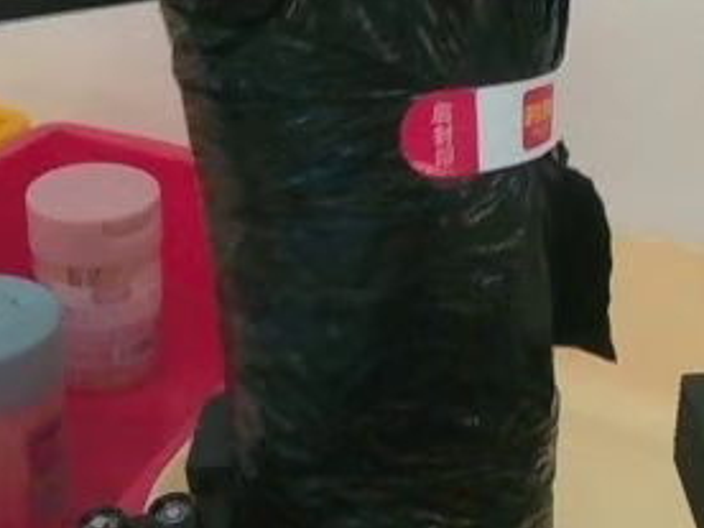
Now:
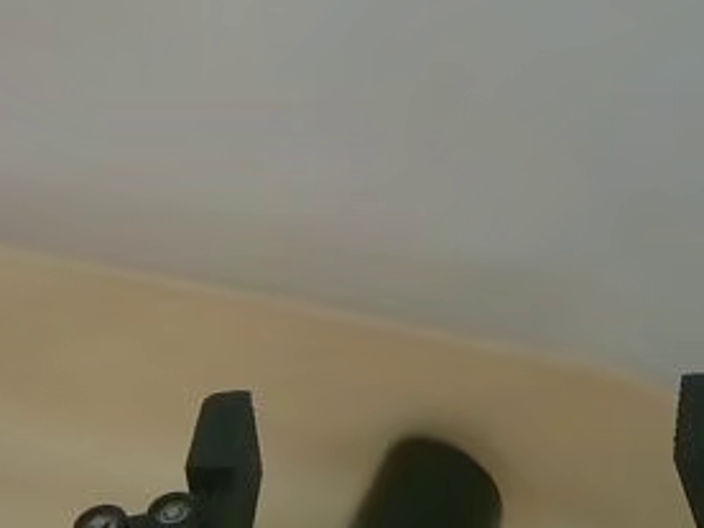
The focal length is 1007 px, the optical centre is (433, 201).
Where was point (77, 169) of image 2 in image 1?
[646, 218]
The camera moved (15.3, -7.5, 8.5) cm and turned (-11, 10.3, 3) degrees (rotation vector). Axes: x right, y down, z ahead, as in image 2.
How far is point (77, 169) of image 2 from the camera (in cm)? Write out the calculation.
Same point in image 1: (646, 218)
Lens distortion: small
Without the rotation = (646, 218) rotated by (11, -10.3, -3) degrees = (459, 18)
Shift in x = 459 - 77 = 382 px
Pixels from centre = 459 - 433 = 26 px
Depth = (focal length · move right - pixels from centre · move ahead) / shift = (1007 · 15.3 - 26 · 8.5) / 382 = (15407.1 - 221) / 382 = 15186.1 / 382 = 39.8 cm
